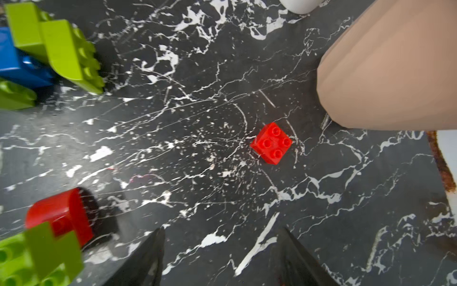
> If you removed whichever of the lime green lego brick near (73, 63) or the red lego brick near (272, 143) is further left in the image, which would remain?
the red lego brick
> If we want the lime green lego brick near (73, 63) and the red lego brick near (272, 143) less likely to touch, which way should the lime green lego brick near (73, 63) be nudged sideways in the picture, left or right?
left
